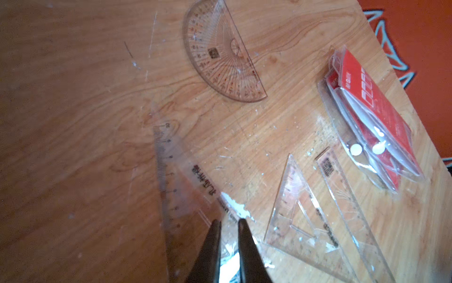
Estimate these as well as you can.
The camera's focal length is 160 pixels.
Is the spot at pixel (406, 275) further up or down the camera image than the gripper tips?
Down

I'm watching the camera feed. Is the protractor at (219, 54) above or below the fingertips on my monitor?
Above

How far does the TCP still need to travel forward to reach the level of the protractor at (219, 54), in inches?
Approximately 3.5 in

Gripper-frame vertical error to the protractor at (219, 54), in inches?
Up by 3.4 in

